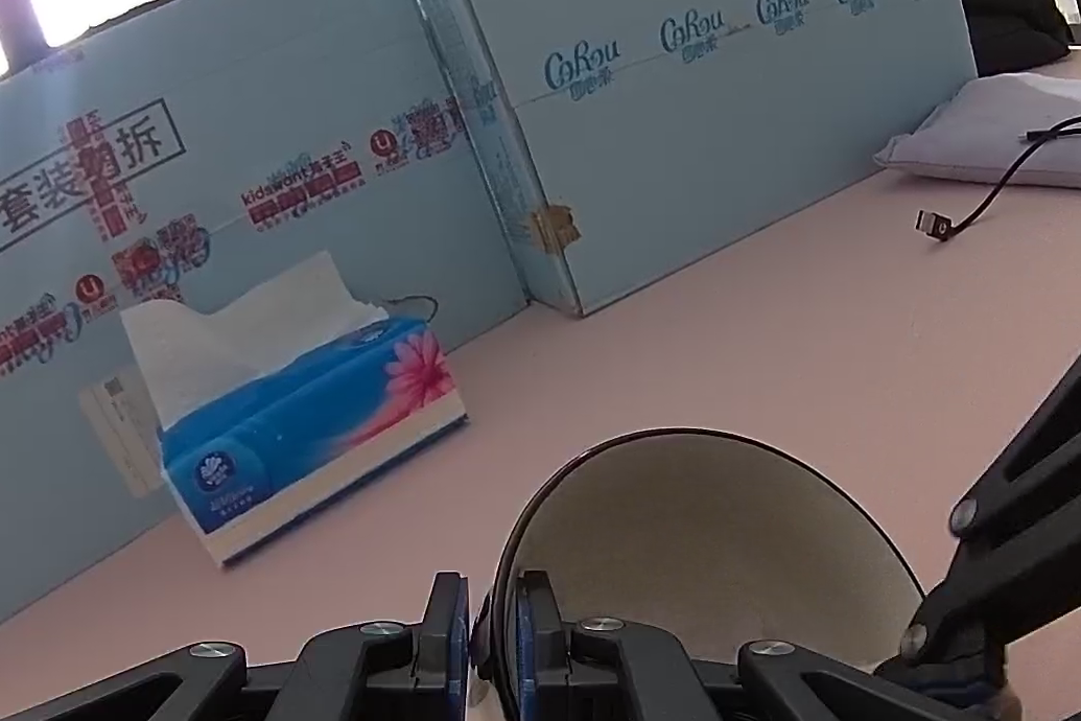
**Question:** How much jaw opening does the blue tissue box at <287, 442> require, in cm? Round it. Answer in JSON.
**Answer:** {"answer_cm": 7}

